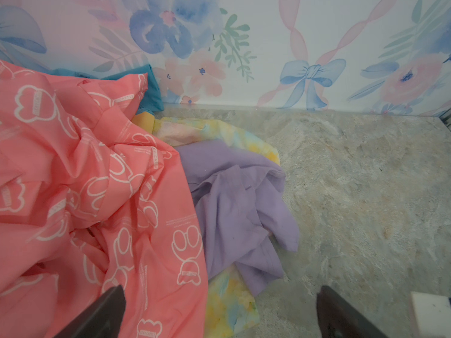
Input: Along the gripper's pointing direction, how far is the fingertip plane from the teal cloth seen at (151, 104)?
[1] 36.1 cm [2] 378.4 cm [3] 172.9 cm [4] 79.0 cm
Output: [1] 36.1 cm
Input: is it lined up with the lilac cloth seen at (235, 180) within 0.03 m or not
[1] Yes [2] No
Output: [2] No
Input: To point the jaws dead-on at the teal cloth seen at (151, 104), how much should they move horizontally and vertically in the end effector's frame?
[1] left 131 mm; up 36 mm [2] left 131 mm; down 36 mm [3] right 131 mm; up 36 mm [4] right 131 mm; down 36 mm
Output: [1] left 131 mm; up 36 mm
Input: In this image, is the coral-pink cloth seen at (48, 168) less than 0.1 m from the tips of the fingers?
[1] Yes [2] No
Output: [2] No
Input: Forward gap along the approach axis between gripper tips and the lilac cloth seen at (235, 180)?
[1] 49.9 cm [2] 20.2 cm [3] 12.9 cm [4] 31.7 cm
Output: [2] 20.2 cm
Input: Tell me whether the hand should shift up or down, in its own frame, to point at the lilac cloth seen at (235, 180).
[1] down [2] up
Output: [1] down
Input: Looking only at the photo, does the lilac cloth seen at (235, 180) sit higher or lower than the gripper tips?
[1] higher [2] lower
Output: [1] higher
